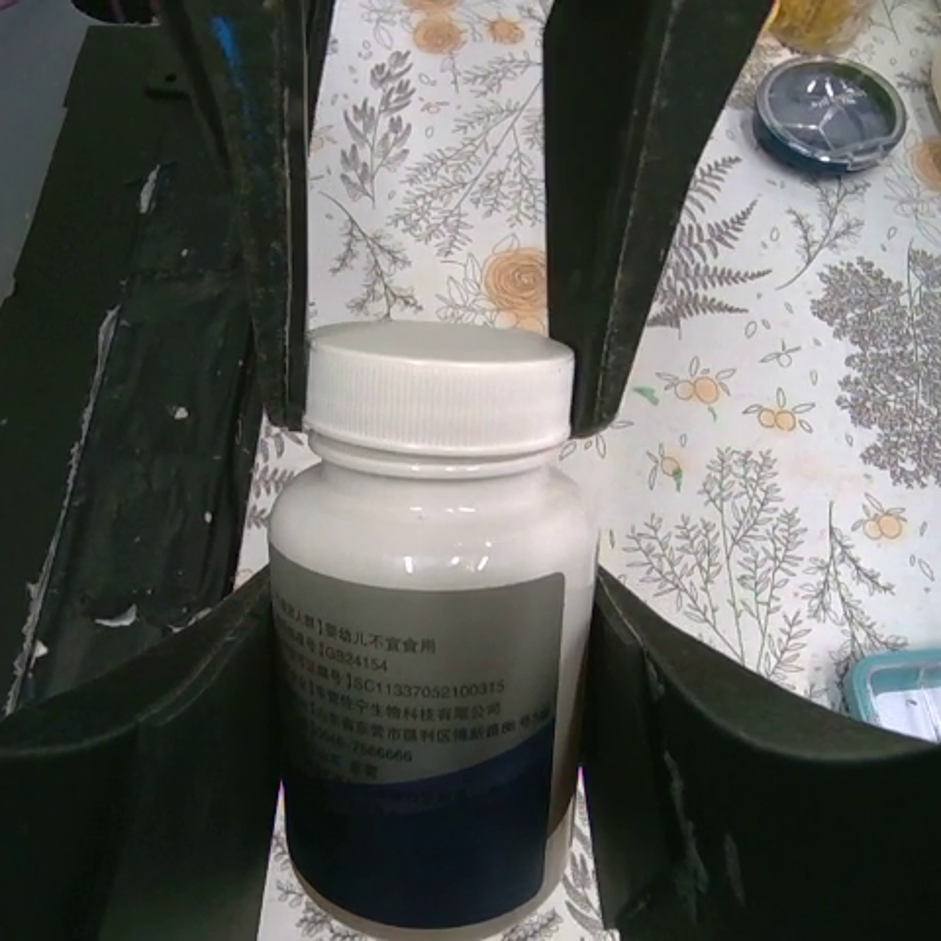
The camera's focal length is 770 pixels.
Prompt: Find the true width of the blue-grey round dish. (Unit: cm)
Response: I'd estimate 7.5 centimetres.

